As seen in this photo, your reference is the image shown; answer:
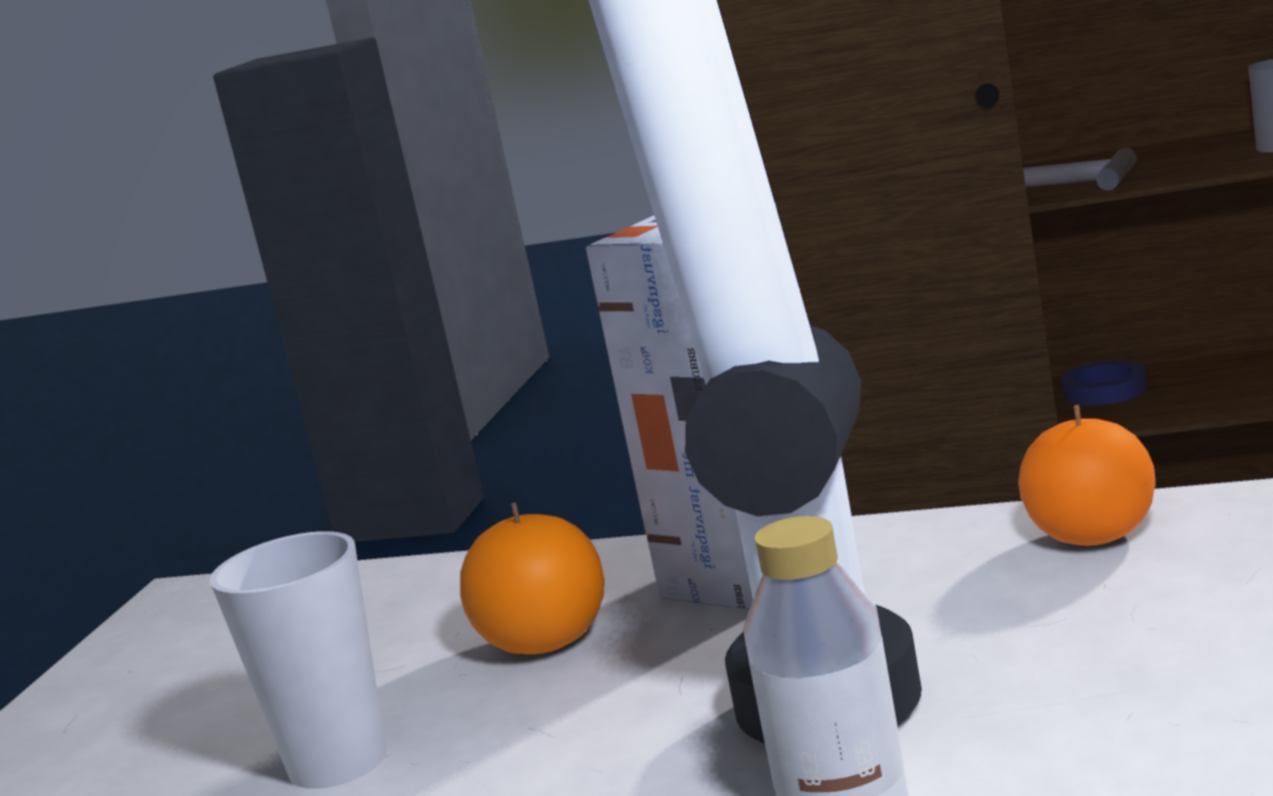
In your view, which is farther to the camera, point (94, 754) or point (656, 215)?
point (94, 754)

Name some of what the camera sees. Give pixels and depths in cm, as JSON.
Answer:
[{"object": "bottle", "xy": [819, 670], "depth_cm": 66.9}]

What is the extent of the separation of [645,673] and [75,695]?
0.335 metres

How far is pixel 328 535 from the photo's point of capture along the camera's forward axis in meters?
0.834

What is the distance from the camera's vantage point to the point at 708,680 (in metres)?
0.846

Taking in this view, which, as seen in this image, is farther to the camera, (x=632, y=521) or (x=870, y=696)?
(x=632, y=521)

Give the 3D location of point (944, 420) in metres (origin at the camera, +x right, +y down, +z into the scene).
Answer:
(0.386, 0.028, 2.242)

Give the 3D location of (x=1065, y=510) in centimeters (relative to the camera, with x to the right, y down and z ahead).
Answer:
(21.1, 5.6, 87.9)

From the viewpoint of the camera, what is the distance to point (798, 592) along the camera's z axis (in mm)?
671

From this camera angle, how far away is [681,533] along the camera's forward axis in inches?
36.33

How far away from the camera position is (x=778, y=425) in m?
0.719

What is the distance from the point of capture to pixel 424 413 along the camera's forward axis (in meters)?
3.195

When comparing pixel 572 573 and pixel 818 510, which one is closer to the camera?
pixel 818 510

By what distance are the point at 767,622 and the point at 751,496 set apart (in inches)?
2.84

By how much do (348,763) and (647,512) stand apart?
0.209 meters

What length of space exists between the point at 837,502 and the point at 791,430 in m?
0.049

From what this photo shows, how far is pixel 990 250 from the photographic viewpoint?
7.094 ft

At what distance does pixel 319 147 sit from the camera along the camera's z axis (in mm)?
3075
